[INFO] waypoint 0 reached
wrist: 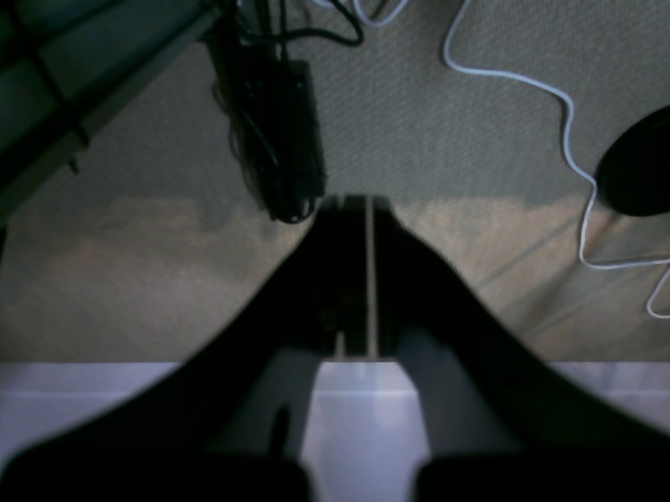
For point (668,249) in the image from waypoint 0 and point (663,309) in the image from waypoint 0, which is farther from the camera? point (663,309) in the image from waypoint 0
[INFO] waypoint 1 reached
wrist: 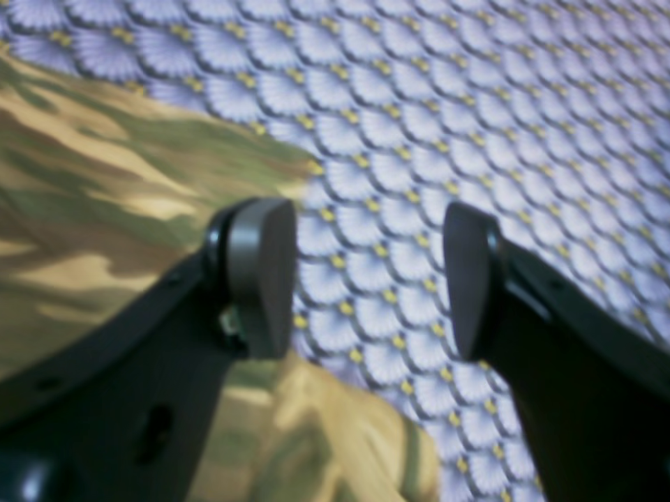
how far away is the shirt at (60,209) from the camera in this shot 0.185 m
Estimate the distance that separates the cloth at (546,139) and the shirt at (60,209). 0.284 m
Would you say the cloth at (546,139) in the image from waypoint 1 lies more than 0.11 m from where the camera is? yes
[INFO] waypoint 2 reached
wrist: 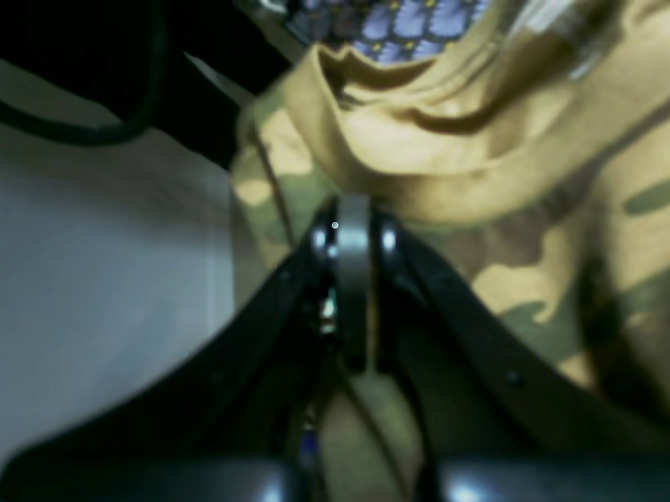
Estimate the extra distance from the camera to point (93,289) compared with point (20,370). 0.185 m
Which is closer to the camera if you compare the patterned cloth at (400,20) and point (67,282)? the patterned cloth at (400,20)
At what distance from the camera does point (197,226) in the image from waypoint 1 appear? 0.200 m
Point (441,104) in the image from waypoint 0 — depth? 0.548 m
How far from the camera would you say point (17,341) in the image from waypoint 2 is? 0.984 m
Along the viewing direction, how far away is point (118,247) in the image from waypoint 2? 1.247 m
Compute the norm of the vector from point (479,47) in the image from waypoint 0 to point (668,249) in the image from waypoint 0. 0.594 m
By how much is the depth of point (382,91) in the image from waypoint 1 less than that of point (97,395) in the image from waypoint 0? 0.861 m
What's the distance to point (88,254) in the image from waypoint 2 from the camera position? 1.177 m
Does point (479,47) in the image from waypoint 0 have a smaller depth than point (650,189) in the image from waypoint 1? no
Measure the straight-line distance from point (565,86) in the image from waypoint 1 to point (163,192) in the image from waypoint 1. 0.270 m
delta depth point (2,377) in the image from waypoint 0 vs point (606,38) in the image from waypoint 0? 0.630 m
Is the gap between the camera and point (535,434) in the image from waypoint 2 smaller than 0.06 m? yes
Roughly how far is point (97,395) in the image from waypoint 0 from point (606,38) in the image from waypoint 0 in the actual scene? 1.353 m
